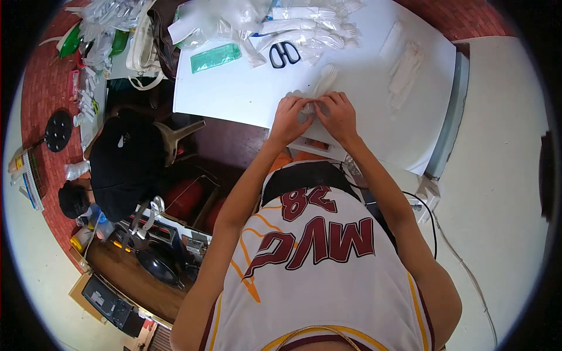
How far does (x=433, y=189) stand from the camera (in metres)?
0.481

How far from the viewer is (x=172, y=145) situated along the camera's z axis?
104.4cm

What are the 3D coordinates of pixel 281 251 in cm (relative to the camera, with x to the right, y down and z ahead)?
(0.4, 11.3, 25.4)

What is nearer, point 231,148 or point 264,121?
point 264,121

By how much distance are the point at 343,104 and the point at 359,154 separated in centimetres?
13.1

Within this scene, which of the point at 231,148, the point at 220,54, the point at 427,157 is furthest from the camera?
the point at 231,148

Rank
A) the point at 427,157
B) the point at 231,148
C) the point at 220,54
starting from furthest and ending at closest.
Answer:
1. the point at 231,148
2. the point at 427,157
3. the point at 220,54

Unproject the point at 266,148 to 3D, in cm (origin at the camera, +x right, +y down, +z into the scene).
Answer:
(-3.1, -7.0, 46.2)

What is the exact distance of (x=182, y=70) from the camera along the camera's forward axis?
0.444 metres

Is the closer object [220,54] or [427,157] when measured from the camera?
[220,54]

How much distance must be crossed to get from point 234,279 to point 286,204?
0.631 feet

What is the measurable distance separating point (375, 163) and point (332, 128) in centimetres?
13.9

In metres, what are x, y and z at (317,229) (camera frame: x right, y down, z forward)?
(0.059, 0.081, 0.261)

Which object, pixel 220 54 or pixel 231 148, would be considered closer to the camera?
pixel 220 54

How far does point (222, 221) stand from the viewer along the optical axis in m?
0.373

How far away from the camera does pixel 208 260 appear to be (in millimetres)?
292

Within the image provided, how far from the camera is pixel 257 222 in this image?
1.138ft

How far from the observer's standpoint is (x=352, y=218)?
0.293 meters

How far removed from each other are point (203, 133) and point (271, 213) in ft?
4.256

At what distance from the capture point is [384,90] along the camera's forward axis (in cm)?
42.4

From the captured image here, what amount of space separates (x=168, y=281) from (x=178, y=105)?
107.9 cm

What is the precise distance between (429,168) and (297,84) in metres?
0.589

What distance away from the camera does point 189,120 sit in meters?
1.391
